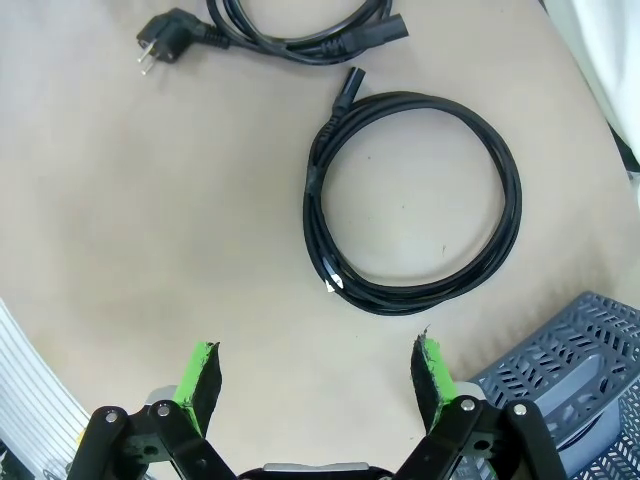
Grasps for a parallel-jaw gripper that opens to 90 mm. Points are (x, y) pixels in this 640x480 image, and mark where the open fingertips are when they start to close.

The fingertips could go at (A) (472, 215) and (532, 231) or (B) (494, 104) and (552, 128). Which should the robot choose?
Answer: A

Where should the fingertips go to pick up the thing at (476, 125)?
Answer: [[277, 165], [363, 174]]

